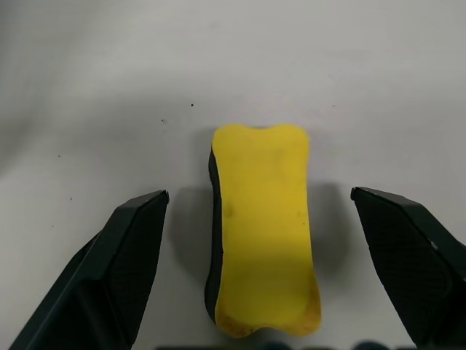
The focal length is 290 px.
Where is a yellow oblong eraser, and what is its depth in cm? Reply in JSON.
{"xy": [261, 284], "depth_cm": 9.0}
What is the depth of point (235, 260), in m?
0.09
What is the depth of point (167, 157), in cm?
12.6
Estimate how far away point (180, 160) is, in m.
0.13
